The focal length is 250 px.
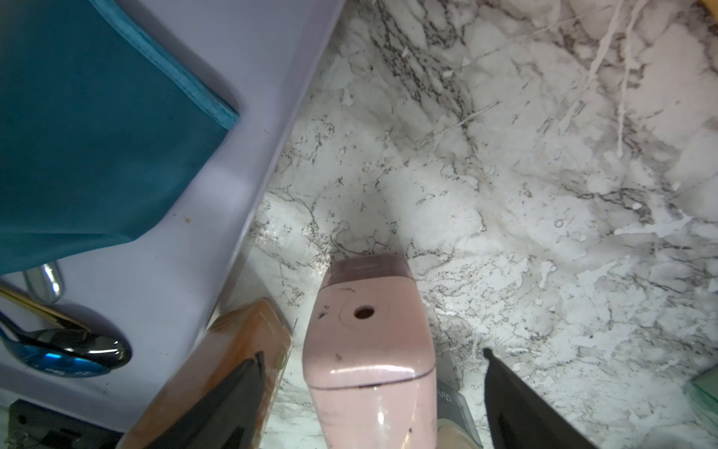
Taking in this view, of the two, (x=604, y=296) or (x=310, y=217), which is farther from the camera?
(x=604, y=296)

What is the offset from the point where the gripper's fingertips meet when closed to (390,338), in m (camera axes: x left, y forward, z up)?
(-0.009, 0.002, 0.011)

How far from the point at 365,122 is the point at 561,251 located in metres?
0.149

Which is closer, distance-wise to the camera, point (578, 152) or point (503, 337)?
point (578, 152)

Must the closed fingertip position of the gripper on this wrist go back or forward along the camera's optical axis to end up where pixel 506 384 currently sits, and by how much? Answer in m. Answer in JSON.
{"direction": "back", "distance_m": 0.017}

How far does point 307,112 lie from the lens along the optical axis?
13.7cm

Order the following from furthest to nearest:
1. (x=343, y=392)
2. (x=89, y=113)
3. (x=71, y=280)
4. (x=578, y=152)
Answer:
(x=71, y=280) → (x=578, y=152) → (x=89, y=113) → (x=343, y=392)

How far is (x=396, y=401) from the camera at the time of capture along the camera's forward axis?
0.096 metres

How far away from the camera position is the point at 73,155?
0.419 ft

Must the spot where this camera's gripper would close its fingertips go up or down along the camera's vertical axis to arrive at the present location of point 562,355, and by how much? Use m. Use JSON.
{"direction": "down", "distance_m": 0.043}

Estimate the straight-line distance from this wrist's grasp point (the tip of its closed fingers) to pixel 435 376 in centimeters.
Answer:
2.8

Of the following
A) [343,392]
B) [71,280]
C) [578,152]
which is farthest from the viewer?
[71,280]

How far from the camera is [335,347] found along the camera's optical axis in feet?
0.320

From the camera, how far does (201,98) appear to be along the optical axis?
0.402ft

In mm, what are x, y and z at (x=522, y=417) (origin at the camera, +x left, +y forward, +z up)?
(-43, 69, -49)

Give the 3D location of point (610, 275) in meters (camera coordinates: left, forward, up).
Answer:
(-0.168, 0.173, -0.030)

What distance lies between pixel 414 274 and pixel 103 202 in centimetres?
18.5

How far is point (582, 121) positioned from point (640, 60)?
0.115 ft

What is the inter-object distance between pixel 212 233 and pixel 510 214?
0.614 feet

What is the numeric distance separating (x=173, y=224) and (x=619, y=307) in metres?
0.309

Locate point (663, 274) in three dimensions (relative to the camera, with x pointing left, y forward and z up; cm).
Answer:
(-20.5, 17.2, -3.0)

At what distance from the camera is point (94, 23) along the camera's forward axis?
0.366 feet

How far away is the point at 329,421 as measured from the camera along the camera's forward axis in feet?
0.331

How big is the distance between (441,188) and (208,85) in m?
0.137

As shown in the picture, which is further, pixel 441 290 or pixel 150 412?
pixel 441 290

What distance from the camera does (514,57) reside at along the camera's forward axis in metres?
0.129

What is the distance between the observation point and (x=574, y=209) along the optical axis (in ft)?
0.513
